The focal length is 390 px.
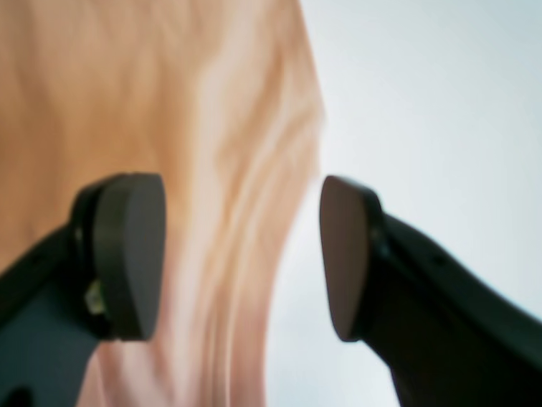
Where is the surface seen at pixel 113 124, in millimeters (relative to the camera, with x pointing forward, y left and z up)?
(190, 78, 39)

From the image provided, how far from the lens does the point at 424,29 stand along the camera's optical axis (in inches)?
8.70

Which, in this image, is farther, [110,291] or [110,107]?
[110,107]

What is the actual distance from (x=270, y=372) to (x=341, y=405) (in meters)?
0.040

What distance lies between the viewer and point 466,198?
8.51 inches

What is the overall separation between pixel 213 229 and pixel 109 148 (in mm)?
64

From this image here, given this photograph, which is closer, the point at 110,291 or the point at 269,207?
the point at 110,291

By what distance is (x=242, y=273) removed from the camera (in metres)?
0.195

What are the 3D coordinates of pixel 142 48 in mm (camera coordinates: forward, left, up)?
(193, 64, 76)

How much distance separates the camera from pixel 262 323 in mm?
194

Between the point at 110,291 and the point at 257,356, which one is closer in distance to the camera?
the point at 110,291

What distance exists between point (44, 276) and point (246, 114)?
146 mm

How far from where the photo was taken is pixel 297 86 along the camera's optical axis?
0.677ft

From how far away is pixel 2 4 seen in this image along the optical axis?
185mm

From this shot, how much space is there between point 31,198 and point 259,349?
133mm

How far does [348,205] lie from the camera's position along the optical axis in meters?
0.093

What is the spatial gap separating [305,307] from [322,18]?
0.490ft

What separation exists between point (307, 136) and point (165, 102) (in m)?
0.073

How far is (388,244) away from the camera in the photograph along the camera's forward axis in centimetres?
8.4

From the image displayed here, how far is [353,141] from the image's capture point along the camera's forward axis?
8.22 inches

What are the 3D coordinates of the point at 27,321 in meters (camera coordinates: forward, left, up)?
(0.063, 0.042, -0.020)
